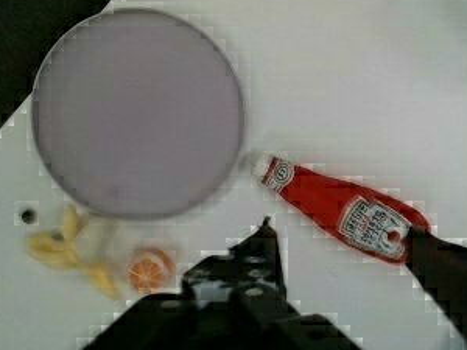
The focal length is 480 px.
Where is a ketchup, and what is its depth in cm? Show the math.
Location: (361, 215)
Edges: (328, 230), (348, 183)
Apparent size = √((348 − 328)² + (230 − 183)²) = 51 px
Actual size ≈ 5.8 cm
Depth = focal length × actual size / apparent size = 480 × 5.8 / 51 = 54.6 cm
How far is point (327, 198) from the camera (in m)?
0.535
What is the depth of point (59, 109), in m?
0.554
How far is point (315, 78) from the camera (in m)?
0.585
